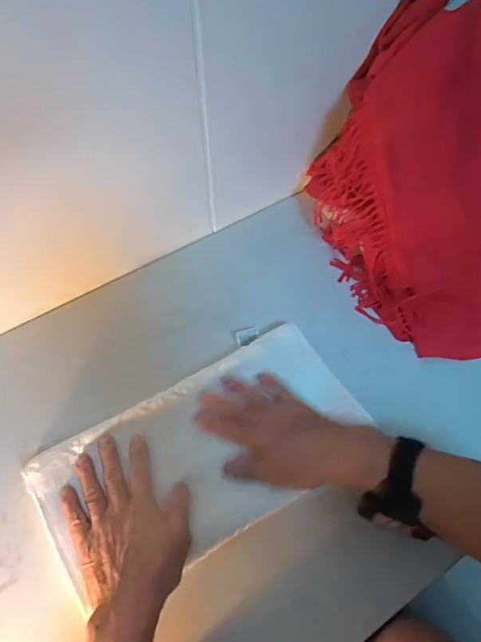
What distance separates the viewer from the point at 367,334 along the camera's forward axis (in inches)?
23.02

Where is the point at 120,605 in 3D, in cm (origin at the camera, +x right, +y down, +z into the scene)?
(-9.4, 22.4, 36.0)

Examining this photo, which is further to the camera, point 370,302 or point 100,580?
point 370,302

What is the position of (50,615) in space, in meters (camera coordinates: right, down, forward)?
(-0.169, 0.263, 0.410)

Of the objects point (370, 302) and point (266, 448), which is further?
point (370, 302)

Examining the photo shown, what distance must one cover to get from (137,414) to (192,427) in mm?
60

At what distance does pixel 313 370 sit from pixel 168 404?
6.51 inches

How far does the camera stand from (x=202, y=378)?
0.532 metres

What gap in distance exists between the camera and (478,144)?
0.533 meters

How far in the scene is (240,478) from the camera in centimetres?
47.0

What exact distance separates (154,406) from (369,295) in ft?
0.994

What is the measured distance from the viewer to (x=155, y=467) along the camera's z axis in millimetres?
471

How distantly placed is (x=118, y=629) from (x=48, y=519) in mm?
143

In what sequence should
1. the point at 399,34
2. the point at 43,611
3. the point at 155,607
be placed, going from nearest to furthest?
1. the point at 155,607
2. the point at 43,611
3. the point at 399,34

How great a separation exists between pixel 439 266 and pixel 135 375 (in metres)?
0.385

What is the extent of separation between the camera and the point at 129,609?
0.356 metres

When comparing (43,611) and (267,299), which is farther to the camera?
(267,299)

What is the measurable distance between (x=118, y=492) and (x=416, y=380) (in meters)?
0.355

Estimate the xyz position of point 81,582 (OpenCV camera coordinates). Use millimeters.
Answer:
(-142, 234, 411)

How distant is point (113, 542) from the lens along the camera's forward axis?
41.7cm

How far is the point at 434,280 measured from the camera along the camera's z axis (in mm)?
581

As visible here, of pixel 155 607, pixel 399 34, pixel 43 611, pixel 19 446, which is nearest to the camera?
pixel 155 607

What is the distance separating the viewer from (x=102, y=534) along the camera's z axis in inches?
16.73
